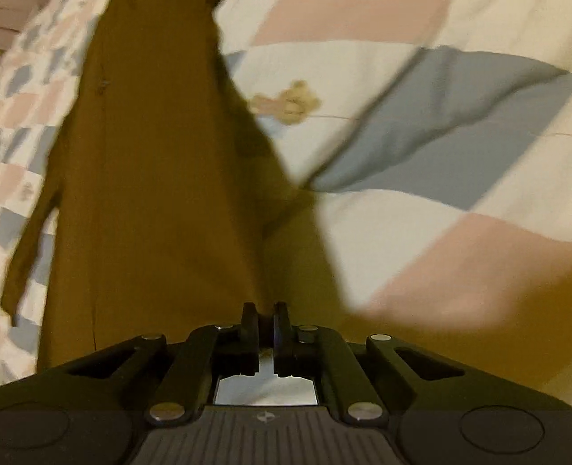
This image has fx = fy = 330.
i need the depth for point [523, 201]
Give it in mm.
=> Approximately 164mm.
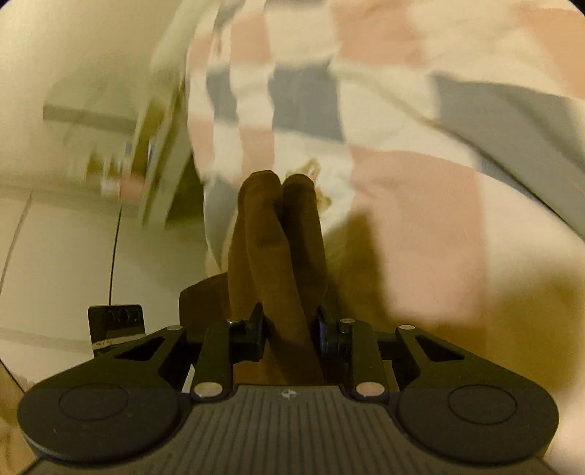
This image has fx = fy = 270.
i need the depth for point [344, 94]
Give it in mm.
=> Approximately 247mm.
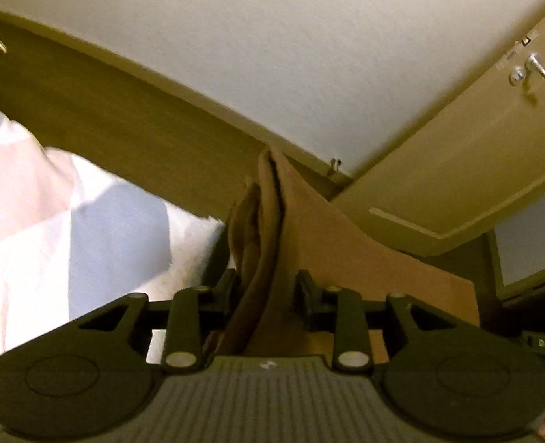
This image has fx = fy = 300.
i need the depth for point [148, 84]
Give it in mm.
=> Approximately 1172mm.
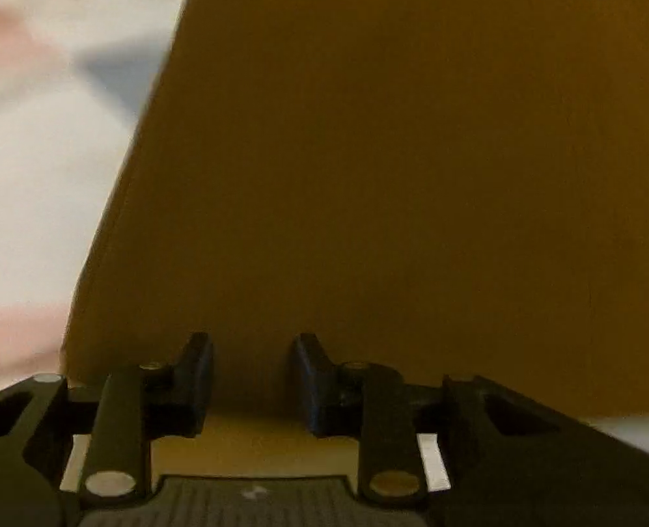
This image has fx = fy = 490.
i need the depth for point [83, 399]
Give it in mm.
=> Approximately 88mm.
